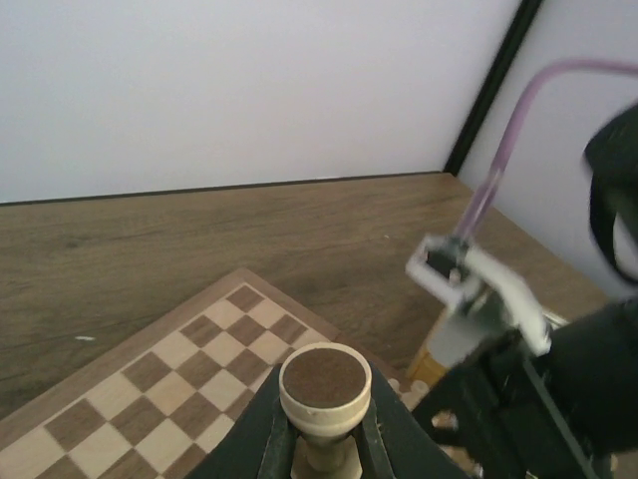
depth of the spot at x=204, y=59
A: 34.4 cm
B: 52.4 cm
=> B
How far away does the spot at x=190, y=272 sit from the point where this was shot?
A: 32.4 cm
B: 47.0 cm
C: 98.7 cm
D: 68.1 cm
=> B
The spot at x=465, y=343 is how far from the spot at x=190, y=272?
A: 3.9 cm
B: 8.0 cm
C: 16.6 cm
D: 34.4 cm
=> D
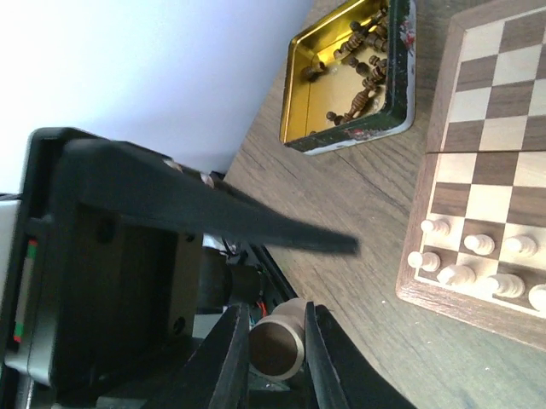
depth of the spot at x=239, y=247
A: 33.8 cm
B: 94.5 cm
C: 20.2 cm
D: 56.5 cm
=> D
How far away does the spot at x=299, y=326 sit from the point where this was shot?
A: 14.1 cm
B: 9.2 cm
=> B
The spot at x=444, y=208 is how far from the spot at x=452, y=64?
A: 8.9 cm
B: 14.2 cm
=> B
